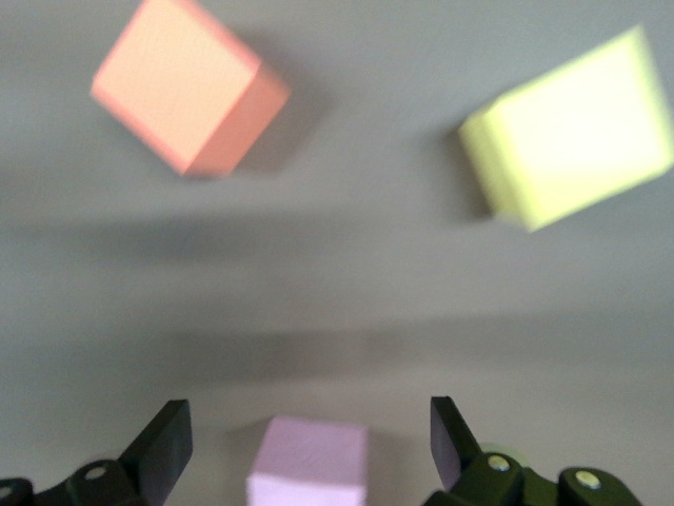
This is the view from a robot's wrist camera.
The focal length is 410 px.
camera to pixel x=24, y=429 distance pls
[a] 0.075 m
[b] 0.148 m
[c] 0.291 m
[c]
Report the depth value at pixel x=456, y=352.
[a] 1.050 m
[b] 0.258 m
[c] 0.520 m
[b]
What's the depth to pixel x=484, y=207?
[a] 0.240 m
[b] 0.480 m
[a]
Which is the more distant of pixel x=197, y=402 and pixel x=628, y=127?
[a] pixel x=197, y=402
[b] pixel x=628, y=127
[a]
